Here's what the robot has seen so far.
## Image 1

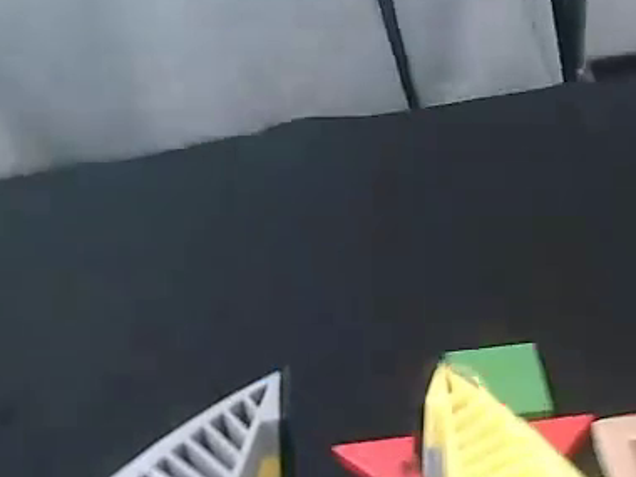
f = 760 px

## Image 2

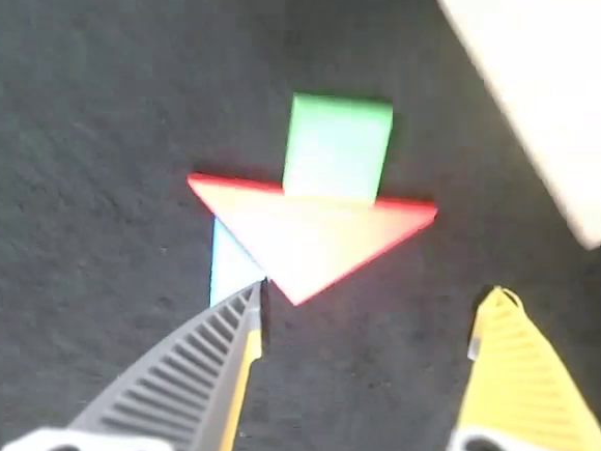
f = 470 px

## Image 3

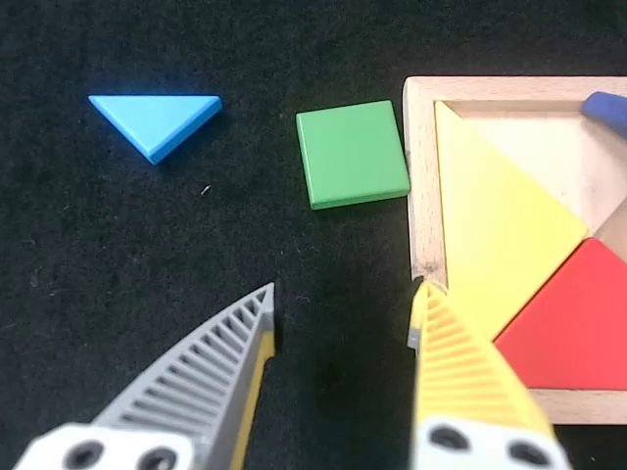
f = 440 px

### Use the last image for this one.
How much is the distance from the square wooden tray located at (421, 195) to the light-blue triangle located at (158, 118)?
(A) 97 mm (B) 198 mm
A

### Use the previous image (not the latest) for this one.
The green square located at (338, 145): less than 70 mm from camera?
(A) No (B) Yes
A

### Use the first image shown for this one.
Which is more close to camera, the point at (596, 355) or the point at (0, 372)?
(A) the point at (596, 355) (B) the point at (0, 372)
A

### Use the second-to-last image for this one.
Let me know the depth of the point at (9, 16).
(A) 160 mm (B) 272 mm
A

